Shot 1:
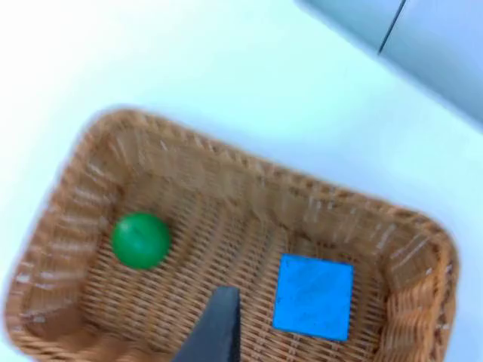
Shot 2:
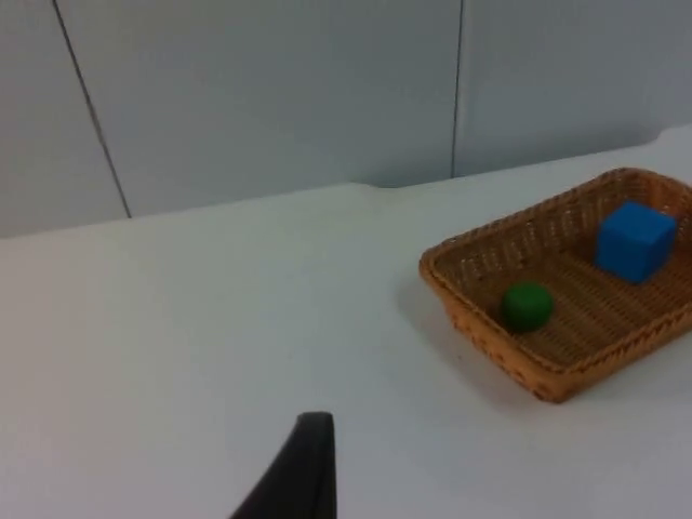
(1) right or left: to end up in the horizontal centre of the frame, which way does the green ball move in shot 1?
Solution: Right
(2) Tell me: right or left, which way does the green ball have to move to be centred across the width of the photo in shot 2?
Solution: Left
